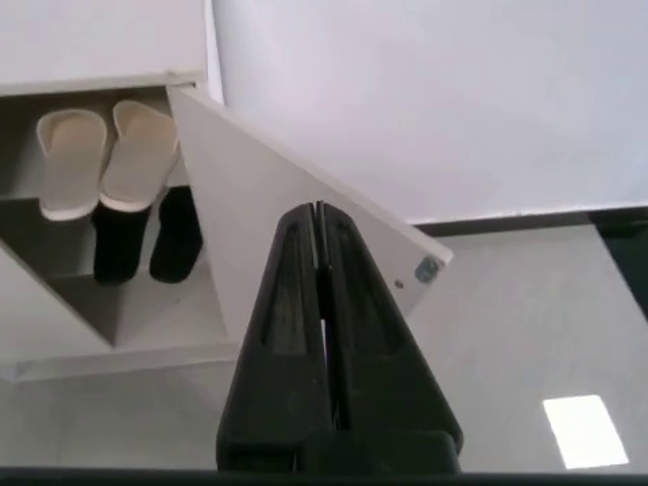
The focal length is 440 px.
(1) What's the camera depth reading for the spot at pixel column 168, row 328 in centimetres? No need to be exact.
Solution: 97
(2) Compare the depth of the spot at pixel column 482, row 274 and the spot at pixel column 508, row 455. Which is farther?
Solution: spot at pixel column 482, row 274
(3) what is distance of the spot at pixel column 447, row 382 to the camera
[centimetres] No need to be exact.
Solution: 116
(4) From where this photo was taken, how far away is the spot at pixel column 120, row 139 in centimetres? No need to be exact.
Solution: 61
(5) the camera and the spot at pixel column 579, row 385 more than 200 centimeters apart?
Solution: no
